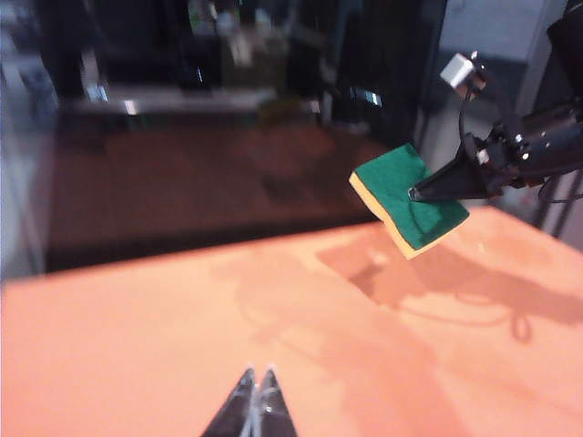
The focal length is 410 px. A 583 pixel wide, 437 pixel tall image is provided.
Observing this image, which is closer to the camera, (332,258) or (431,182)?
(431,182)

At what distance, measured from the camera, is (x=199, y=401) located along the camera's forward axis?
0.325 meters

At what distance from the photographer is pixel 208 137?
876 millimetres

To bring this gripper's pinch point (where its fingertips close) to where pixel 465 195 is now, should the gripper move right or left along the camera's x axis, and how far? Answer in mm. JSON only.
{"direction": "right", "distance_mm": 159}

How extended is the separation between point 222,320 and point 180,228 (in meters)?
0.201

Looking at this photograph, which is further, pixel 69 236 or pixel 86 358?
pixel 69 236

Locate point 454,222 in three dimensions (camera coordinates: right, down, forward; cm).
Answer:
(15.0, 0.3, 40.2)

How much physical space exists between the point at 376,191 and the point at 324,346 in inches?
6.12

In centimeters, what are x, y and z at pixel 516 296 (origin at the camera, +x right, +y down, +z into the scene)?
(25.7, 9.1, 49.4)

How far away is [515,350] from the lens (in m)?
0.409

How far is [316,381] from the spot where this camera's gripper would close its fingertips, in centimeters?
27.7

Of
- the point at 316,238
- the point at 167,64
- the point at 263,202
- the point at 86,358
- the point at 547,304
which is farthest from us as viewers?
the point at 167,64

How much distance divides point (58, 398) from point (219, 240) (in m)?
0.271

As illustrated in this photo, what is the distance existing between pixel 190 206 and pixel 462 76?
41.9cm

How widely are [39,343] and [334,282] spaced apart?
0.970 ft

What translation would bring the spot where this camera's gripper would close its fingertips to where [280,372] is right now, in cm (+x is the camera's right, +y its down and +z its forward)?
(-0.7, 9.4, 26.2)

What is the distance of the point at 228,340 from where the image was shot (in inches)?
15.11

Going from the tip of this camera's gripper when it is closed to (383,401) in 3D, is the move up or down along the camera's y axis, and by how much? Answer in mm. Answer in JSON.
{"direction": "down", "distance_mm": 111}

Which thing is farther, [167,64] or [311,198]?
[167,64]

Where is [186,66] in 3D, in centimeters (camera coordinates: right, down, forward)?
(-23.2, -31.5, 85.1)

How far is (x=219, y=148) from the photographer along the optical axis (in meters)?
0.873

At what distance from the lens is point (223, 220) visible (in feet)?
1.952

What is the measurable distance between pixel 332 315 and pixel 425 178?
16.7 cm

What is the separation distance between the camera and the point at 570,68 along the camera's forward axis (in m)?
0.317

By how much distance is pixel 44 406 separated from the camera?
1.012 feet

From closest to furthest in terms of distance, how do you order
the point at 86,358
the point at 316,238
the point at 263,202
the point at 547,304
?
the point at 86,358 → the point at 547,304 → the point at 316,238 → the point at 263,202

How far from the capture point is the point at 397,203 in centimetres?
39.9
